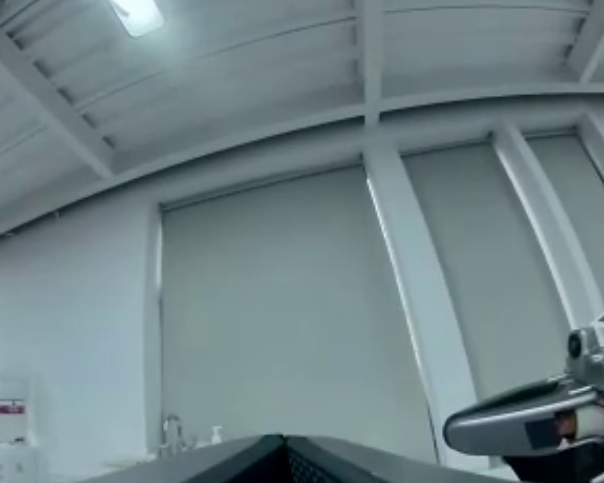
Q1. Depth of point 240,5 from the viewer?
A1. 1.57 meters.

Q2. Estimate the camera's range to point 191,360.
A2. 1.91 meters.

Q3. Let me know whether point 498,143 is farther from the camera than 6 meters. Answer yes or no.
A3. No.

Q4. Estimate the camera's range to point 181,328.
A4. 2.02 meters.

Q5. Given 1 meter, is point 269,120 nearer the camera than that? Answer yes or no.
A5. No.

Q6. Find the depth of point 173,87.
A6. 1.93 meters.

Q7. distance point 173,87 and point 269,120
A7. 0.69 meters.

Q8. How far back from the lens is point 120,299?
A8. 1.98 meters.

